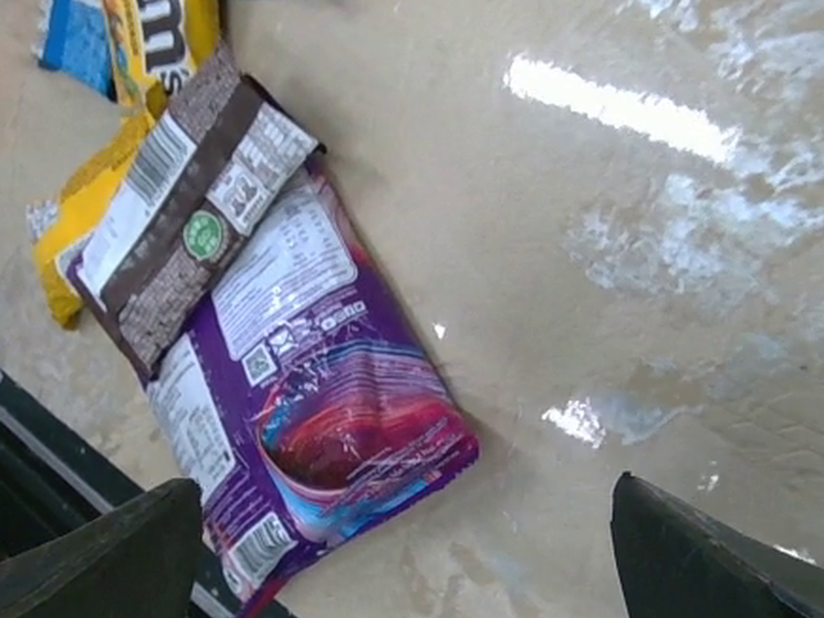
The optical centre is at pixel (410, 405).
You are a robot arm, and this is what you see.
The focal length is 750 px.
Compute the offset of the brown packet from the fingertips (where they meet when closed) in the camera frame, x right, y down, z forward, in centimetres.
(-6.8, -10.1, 11.0)
